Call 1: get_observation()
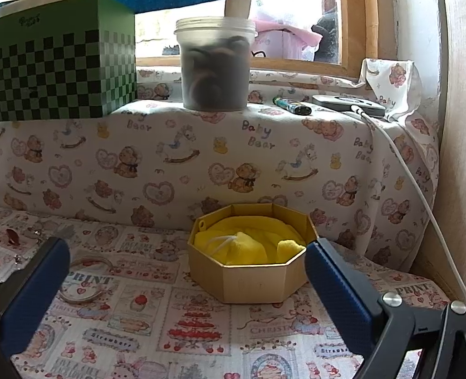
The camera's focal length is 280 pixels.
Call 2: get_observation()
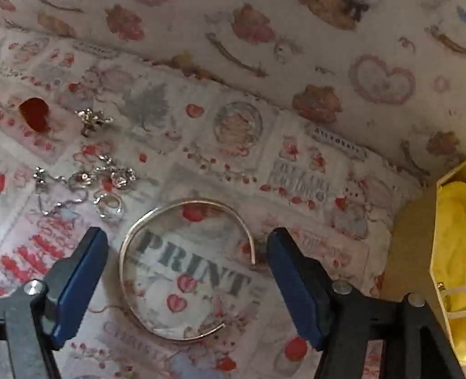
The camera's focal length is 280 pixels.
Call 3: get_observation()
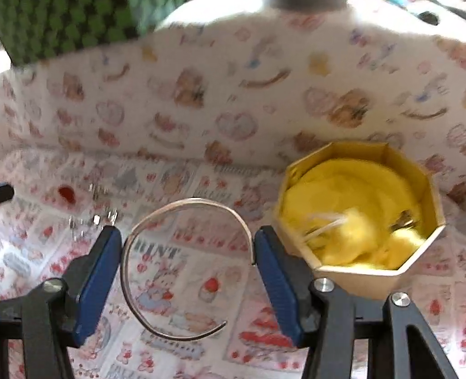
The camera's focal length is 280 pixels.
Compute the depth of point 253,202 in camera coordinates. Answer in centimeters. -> 23.9 cm
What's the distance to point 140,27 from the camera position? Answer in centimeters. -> 16.0 cm
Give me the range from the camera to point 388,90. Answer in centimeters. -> 16.8 cm
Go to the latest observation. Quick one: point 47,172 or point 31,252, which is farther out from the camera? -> point 47,172
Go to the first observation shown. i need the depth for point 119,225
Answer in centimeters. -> 32.1 cm
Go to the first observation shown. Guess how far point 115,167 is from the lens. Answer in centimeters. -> 29.4 cm
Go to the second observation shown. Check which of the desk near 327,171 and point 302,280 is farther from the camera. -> the desk near 327,171
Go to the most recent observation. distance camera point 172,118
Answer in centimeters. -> 24.4 cm
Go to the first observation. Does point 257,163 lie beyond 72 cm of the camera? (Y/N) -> N
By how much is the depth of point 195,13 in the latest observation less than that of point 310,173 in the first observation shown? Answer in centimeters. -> 11.3 cm
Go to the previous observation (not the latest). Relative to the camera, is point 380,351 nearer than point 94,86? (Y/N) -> Y
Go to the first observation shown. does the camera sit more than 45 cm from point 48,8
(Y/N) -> N
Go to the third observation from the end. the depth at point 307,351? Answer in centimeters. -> 17.7 cm
